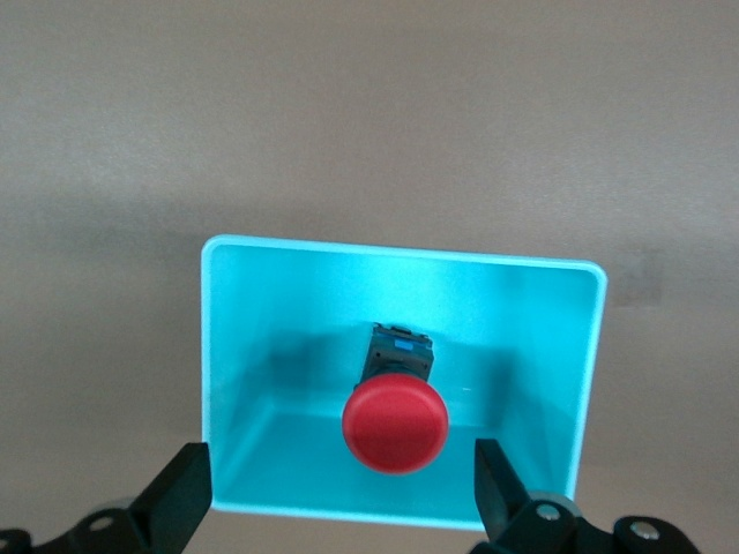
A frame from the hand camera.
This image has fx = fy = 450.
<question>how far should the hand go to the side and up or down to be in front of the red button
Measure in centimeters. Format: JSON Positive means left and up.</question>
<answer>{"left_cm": -2, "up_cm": 1}</answer>
